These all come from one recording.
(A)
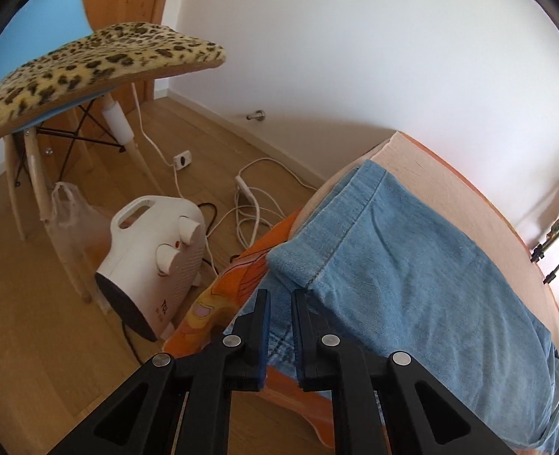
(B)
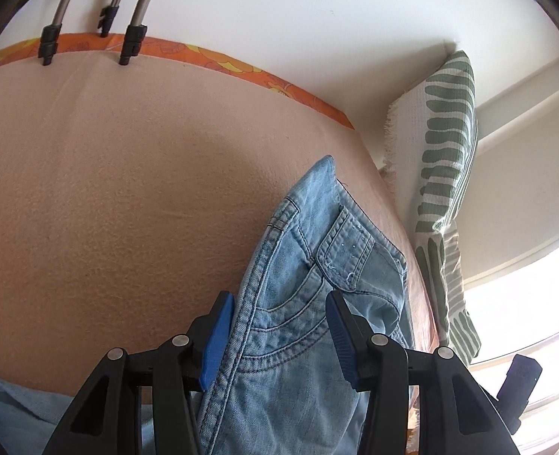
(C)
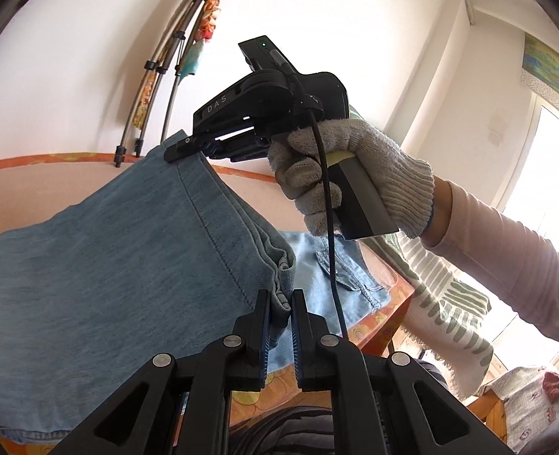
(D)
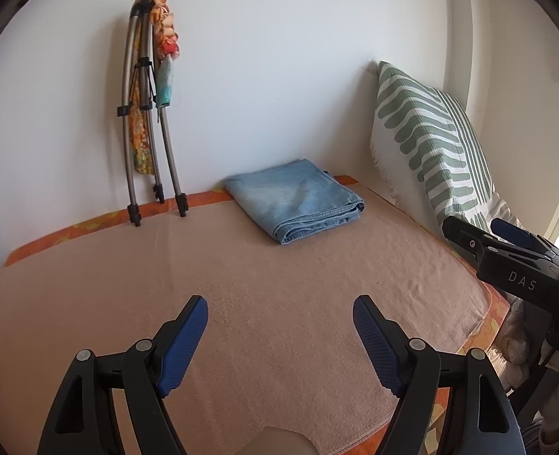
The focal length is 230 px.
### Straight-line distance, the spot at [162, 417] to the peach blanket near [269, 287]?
29.4 cm

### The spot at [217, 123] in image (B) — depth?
22.0 cm

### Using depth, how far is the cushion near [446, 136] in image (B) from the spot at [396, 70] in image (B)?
20.4 cm

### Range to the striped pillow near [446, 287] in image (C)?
90.1 cm

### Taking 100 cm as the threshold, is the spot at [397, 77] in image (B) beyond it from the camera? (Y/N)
N

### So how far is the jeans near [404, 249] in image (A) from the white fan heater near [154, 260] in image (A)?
26.9 cm

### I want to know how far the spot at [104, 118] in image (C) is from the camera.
39.8 cm

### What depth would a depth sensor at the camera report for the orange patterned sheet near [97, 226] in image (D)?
42.4 cm

